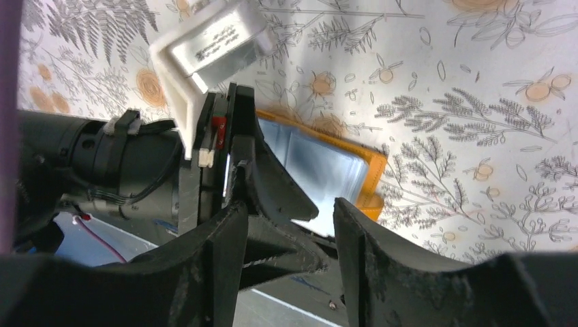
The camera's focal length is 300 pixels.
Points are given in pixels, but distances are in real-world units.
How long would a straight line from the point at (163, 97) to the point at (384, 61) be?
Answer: 219mm
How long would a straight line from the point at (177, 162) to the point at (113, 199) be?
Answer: 39mm
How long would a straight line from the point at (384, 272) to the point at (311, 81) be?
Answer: 184mm
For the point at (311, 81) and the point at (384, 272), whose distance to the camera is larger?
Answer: the point at (311, 81)
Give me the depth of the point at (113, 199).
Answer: 158mm
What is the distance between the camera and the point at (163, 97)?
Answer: 301mm
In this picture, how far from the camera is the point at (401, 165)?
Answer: 236mm
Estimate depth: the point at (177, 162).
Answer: 161mm
